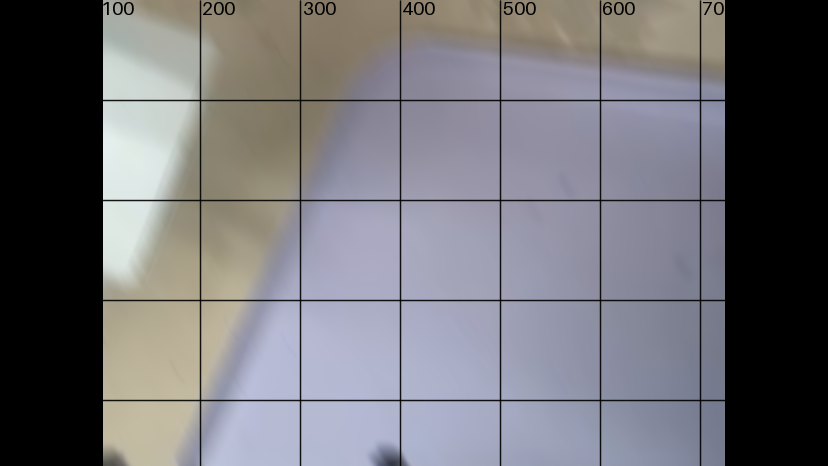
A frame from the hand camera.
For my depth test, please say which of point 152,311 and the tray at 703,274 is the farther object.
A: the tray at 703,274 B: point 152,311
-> B
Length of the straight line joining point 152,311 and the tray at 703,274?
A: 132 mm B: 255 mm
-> B
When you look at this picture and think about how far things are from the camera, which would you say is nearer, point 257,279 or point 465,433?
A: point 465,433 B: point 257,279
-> A
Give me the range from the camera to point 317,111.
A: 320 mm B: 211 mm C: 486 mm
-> A
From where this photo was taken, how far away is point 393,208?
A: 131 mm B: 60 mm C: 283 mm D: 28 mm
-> C
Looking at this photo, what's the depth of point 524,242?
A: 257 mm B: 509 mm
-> A
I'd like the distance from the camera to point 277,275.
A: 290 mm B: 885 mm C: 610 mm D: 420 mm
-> A
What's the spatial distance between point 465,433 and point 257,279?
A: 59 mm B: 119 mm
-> B
